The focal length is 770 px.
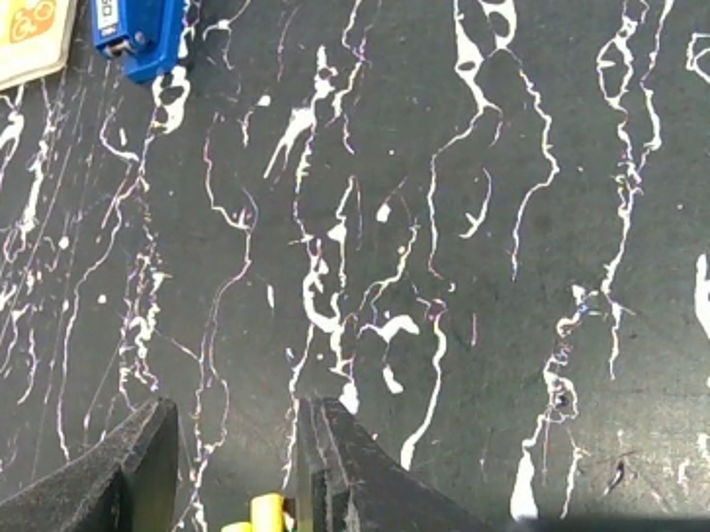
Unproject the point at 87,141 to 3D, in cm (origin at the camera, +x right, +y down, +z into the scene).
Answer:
(-14.7, -6.8, 41.6)

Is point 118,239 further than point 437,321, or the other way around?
point 118,239

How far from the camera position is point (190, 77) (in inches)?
15.35

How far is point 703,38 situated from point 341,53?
0.14m

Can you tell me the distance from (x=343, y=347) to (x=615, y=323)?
0.10 metres

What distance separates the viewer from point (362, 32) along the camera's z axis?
345mm

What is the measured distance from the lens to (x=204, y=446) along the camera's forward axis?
32.0 cm

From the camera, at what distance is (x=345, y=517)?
0.08 meters

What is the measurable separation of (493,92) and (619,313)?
0.325ft

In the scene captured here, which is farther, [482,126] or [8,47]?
[8,47]

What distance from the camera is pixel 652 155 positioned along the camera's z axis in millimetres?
270

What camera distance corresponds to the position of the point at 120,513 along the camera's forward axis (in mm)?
88

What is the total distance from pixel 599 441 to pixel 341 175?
148 mm

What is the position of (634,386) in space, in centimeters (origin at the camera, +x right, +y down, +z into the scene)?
(8.8, 3.8, 25.0)

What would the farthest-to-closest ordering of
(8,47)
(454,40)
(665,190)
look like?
(8,47)
(454,40)
(665,190)

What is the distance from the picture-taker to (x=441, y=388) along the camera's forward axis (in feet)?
0.92

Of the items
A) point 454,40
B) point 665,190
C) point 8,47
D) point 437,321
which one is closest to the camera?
point 665,190

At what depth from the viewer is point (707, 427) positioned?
237 mm

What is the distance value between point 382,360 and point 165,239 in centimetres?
13.4

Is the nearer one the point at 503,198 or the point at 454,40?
the point at 503,198

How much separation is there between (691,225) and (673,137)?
1.24 inches

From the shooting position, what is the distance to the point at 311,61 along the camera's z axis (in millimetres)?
354

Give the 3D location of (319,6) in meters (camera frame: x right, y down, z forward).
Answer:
(-0.017, -0.118, 0.361)
